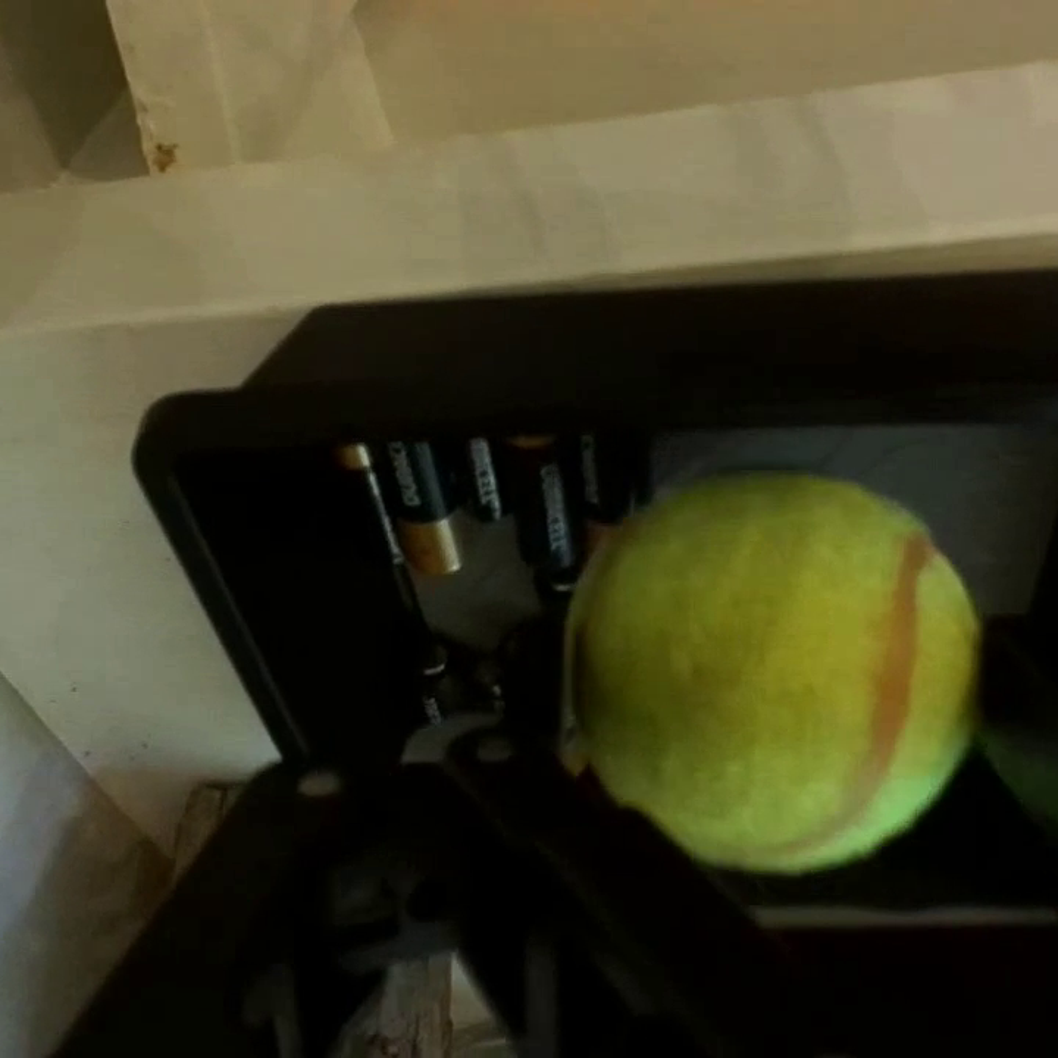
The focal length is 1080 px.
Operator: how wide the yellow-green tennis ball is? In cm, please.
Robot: Roughly 6 centimeters.
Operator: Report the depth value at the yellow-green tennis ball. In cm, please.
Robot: Roughly 15 centimeters.
